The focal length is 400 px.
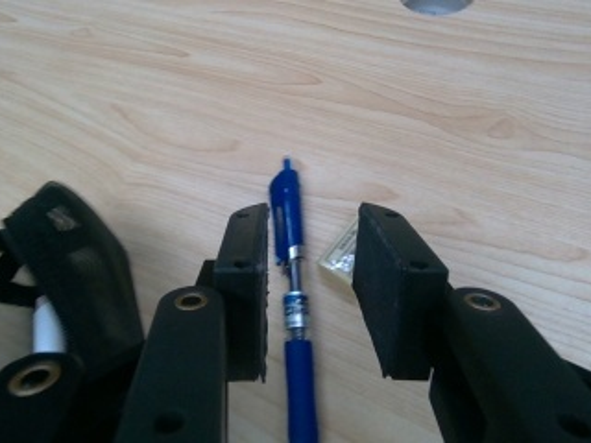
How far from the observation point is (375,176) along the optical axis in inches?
8.26

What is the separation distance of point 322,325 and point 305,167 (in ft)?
0.28

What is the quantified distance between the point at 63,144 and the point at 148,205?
0.08 meters

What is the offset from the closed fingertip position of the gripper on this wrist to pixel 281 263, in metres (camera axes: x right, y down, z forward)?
(-0.009, 0.011, 0.072)

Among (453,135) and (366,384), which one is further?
(453,135)

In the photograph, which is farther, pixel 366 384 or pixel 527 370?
pixel 366 384

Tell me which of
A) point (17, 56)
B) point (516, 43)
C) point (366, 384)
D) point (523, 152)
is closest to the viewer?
point (366, 384)

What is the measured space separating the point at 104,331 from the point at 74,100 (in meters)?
0.21

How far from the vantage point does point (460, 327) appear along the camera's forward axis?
68mm

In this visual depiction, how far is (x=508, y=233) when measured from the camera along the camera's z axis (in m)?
0.19

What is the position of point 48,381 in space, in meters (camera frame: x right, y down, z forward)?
(-0.036, 0.023, 0.056)

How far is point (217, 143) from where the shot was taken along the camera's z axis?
0.23 meters

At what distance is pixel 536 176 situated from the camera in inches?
7.90

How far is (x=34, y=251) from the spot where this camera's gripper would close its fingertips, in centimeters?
8.7

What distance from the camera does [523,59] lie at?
239 millimetres

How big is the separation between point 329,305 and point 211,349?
4.85 inches

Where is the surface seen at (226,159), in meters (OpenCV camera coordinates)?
(-0.039, -0.035, 0.226)

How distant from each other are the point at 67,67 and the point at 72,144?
0.08 metres

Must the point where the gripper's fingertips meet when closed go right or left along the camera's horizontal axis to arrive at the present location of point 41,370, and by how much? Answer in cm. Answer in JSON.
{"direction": "left", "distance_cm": 4.0}

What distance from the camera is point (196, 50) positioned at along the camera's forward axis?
0.28 meters

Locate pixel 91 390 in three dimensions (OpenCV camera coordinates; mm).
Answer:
(-31, 26, 59)

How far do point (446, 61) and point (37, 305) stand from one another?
0.26 meters

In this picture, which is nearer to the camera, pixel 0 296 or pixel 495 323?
pixel 495 323

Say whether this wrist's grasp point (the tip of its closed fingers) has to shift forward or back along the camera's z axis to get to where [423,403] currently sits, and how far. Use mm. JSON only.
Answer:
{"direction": "forward", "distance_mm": 44}

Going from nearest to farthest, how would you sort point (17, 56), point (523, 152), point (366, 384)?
point (366, 384) → point (523, 152) → point (17, 56)

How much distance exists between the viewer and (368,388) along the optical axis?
0.16 metres

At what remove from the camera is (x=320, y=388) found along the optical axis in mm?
162
